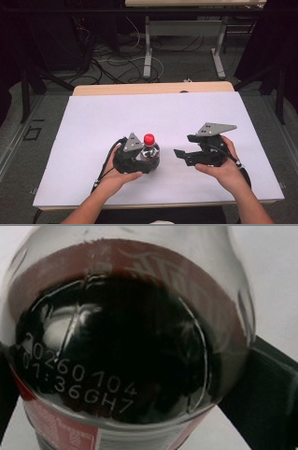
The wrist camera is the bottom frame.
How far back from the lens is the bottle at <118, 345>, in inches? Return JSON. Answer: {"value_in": 2.6}
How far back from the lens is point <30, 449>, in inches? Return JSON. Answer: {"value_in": 6.9}
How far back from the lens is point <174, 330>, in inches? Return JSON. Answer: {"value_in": 2.7}
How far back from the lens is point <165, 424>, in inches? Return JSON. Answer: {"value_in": 2.9}
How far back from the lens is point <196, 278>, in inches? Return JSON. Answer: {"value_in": 2.7}
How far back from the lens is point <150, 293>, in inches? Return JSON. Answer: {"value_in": 2.6}
